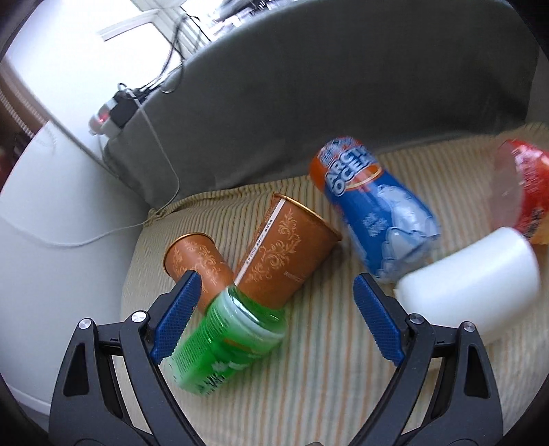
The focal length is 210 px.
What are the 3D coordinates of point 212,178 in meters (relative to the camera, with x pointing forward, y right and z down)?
(0.354, -0.110, -0.066)

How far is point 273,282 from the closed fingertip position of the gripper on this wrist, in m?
0.03

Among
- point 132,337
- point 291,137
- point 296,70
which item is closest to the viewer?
point 132,337

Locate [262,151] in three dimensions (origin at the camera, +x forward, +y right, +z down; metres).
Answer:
(0.297, -0.019, -0.095)

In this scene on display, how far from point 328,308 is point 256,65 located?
263mm

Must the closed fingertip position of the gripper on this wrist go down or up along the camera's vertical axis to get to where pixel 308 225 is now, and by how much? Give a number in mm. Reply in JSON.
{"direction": "up", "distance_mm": 30}

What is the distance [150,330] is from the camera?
6.2 cm

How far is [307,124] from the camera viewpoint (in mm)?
253

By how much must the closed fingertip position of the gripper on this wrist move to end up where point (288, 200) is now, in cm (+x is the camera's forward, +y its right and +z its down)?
(3.6, 0.9, -4.9)

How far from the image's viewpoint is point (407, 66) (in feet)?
0.52

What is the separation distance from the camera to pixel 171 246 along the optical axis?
0.22 meters

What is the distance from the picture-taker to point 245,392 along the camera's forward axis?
158 mm

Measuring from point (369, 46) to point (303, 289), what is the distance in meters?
0.27

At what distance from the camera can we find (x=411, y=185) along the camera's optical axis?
0.621ft

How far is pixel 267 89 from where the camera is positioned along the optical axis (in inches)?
8.63

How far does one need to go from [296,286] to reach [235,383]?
0.13m

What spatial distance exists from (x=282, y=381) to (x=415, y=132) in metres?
0.33

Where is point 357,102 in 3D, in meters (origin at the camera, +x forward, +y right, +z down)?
(0.215, 0.098, -0.138)

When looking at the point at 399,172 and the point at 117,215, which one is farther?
the point at 117,215

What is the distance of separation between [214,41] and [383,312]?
0.29m

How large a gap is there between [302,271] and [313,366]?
89mm

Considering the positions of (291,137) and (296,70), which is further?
(291,137)

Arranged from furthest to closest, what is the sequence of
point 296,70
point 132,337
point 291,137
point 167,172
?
point 167,172 → point 291,137 → point 296,70 → point 132,337

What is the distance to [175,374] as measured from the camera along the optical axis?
14.3cm

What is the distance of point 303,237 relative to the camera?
6.18 inches

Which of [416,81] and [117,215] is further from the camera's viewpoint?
[117,215]

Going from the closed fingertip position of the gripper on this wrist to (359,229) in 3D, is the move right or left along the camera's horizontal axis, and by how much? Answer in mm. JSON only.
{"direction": "right", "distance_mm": 58}
